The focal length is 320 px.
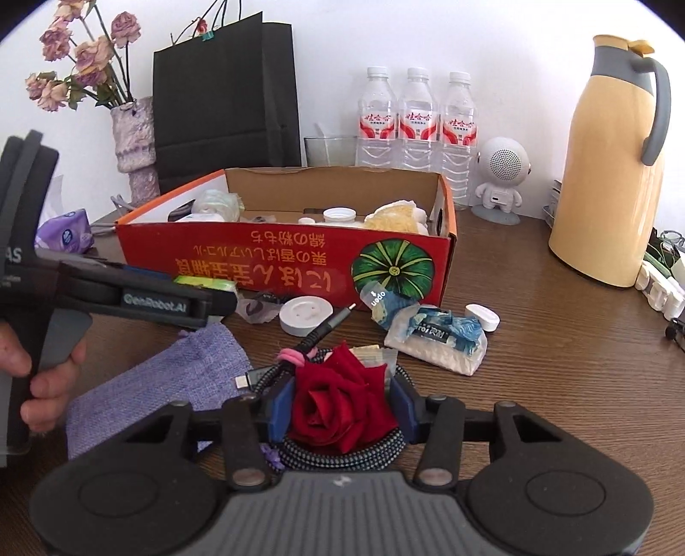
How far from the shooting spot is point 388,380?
132 mm

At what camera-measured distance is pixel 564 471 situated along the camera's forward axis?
4.9cm

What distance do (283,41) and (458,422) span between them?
1.835 ft

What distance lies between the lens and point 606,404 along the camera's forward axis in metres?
0.159

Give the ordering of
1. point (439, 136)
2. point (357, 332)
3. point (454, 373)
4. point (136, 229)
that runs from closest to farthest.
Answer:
point (454, 373), point (357, 332), point (136, 229), point (439, 136)

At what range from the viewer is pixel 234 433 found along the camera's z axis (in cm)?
7.2

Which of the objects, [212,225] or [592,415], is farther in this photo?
[212,225]

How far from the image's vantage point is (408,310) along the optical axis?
21.3 centimetres

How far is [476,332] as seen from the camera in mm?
200

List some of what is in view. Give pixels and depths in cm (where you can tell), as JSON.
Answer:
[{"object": "red rose", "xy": [342, 406], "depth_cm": 12.3}, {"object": "yellow thermos", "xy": [607, 170]}, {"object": "small robot speaker", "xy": [501, 180], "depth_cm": 40.6}, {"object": "glass", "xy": [329, 149]}, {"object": "purple pouch", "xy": [158, 385], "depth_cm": 17.4}, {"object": "blue-white wrapper", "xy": [436, 337], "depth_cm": 19.9}]

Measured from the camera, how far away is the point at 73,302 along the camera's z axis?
11.1 centimetres

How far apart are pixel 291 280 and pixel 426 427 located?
18.3 centimetres

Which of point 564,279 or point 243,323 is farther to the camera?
point 564,279

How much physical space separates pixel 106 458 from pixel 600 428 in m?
0.243

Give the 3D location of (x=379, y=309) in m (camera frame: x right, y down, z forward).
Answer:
(0.025, 0.001, 0.224)

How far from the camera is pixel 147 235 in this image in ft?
0.843

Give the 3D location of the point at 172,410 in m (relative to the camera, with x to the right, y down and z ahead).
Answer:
(-0.050, 0.030, 0.080)

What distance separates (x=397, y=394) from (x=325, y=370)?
0.109 ft
